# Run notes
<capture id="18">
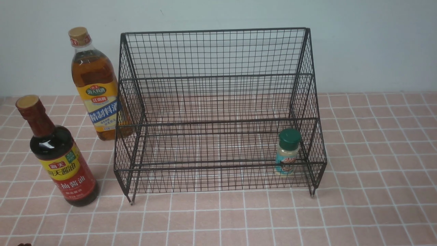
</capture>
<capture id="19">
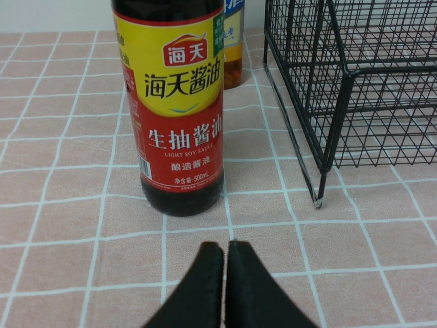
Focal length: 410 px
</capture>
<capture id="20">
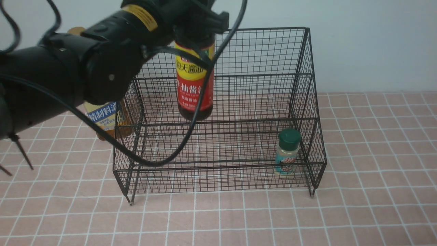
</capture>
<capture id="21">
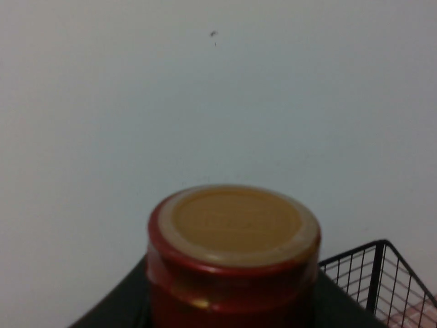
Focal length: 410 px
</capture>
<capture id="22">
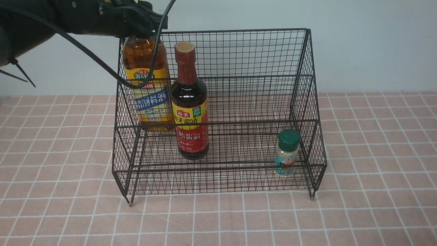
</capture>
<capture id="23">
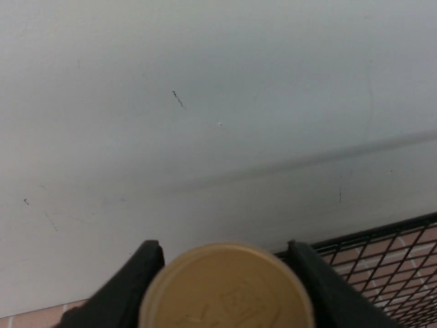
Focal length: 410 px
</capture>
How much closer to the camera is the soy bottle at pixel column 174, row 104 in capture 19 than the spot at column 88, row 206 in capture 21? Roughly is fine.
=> 6 cm
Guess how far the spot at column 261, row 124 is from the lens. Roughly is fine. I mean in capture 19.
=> About 40 cm
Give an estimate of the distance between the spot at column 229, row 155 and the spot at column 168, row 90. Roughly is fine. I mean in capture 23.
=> About 7 cm
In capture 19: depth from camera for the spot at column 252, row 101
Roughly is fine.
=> About 43 cm
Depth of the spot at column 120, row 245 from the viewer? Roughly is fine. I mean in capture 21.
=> About 32 cm
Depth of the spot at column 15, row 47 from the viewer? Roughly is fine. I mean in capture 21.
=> About 24 cm
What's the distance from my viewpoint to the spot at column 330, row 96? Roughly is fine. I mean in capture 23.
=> About 25 cm
